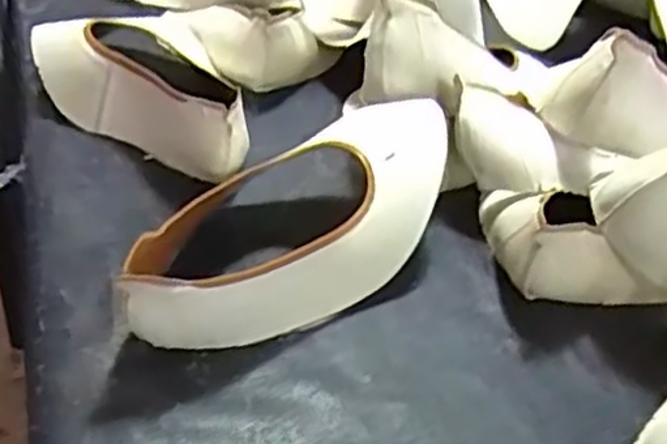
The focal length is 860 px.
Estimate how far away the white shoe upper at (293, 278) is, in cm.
53.5
